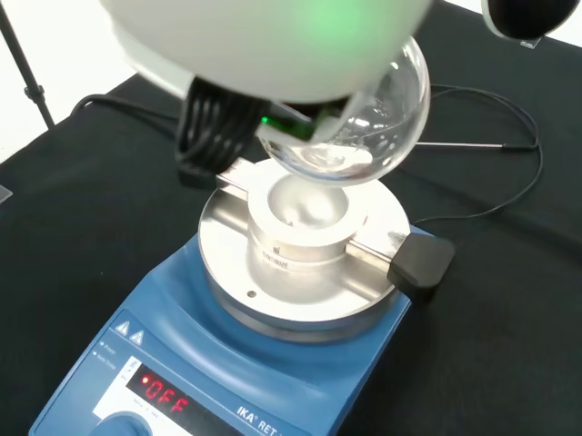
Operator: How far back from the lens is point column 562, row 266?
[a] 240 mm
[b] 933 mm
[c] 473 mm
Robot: [c] 473 mm
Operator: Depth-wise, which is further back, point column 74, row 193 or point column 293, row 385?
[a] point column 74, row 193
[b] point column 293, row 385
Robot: [a] point column 74, row 193
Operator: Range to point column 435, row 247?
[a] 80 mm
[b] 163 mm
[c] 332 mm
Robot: [c] 332 mm
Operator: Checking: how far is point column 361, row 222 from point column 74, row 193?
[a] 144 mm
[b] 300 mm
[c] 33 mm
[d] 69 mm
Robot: [b] 300 mm
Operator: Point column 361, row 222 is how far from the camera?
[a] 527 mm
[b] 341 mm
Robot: [b] 341 mm
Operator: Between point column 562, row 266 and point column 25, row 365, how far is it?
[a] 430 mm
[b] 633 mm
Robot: [a] 430 mm
